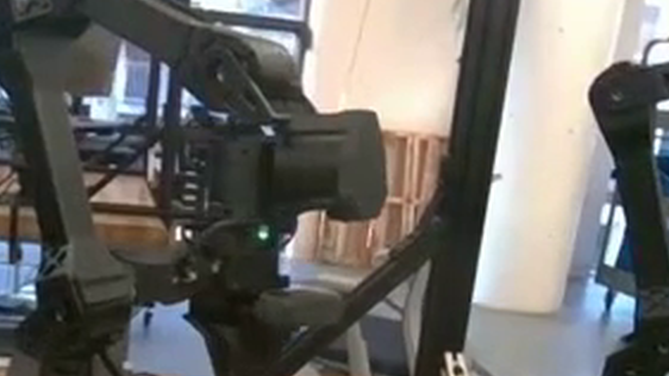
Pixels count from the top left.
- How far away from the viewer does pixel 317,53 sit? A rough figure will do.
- 412 cm.
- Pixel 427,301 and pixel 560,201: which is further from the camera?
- Pixel 560,201.
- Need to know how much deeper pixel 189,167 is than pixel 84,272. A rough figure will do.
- 149 cm.
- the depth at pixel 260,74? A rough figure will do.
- 56 cm.
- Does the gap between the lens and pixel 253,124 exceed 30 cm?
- Yes.
